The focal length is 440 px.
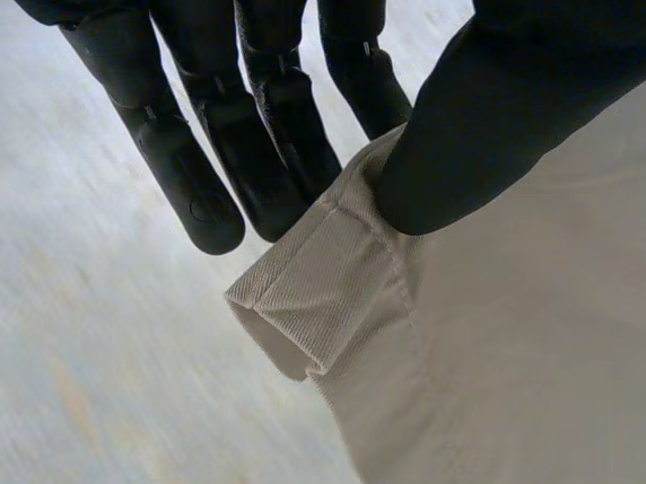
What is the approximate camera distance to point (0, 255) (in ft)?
1.93

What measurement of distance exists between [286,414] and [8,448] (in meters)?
0.30

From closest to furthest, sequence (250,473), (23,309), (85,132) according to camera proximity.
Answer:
(250,473), (23,309), (85,132)

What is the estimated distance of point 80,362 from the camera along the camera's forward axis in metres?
0.52

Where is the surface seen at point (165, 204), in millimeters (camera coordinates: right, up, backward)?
(-222, 52, -630)

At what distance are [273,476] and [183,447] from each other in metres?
0.10

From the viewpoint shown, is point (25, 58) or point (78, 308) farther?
point (25, 58)

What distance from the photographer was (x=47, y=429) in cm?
48.9

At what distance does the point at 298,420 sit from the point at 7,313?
1.260 ft

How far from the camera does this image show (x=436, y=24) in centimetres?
83.5

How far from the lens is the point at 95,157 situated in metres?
0.67

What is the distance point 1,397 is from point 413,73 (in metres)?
0.75

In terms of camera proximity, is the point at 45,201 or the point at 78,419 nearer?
the point at 78,419

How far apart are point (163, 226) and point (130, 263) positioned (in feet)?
0.22

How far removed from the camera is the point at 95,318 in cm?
55.0

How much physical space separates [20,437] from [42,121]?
1.535 feet

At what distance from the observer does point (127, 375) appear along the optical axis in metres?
0.52

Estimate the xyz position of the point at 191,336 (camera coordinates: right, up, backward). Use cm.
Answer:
(-15.9, -11.5, -54.0)

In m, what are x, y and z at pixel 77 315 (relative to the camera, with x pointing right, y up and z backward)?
(-0.303, -0.091, -0.551)

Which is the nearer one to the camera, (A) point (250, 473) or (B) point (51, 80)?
(A) point (250, 473)

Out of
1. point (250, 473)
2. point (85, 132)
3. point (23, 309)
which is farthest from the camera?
point (85, 132)

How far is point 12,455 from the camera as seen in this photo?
1.565 feet

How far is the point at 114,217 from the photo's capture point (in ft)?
2.03
